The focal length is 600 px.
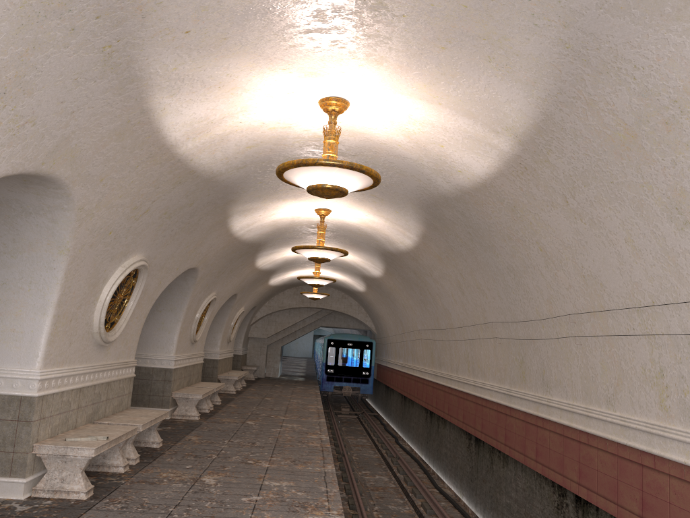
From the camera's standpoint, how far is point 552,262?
6.32m

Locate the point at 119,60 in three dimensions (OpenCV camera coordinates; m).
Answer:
(-1.55, -1.37, 4.11)

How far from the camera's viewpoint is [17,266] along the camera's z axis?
5.87m

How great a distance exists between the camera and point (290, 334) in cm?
2692

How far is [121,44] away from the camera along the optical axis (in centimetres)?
396

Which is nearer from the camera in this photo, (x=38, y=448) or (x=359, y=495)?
(x=38, y=448)

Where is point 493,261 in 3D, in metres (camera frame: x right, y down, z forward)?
(1.97, 0.03, 7.91)

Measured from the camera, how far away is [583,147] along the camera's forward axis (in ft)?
15.0

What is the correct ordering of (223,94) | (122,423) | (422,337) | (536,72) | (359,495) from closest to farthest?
(536,72) → (223,94) → (122,423) → (359,495) → (422,337)

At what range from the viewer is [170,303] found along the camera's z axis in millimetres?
11795

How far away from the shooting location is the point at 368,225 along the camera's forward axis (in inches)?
437

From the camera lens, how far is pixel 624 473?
5.41 m

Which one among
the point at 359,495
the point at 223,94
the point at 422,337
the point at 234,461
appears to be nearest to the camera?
the point at 223,94

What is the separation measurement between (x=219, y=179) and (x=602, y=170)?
15.1 feet

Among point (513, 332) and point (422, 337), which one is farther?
point (422, 337)

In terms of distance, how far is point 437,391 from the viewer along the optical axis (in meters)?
13.3

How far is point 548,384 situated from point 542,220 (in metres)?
2.31

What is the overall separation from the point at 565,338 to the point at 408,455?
380 inches

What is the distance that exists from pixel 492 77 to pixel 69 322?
4.97 metres

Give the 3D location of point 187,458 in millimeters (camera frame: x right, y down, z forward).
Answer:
(-2155, 2727, 8184)

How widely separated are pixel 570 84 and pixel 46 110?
3583mm

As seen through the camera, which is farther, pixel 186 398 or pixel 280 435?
pixel 186 398

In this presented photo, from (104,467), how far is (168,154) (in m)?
3.86
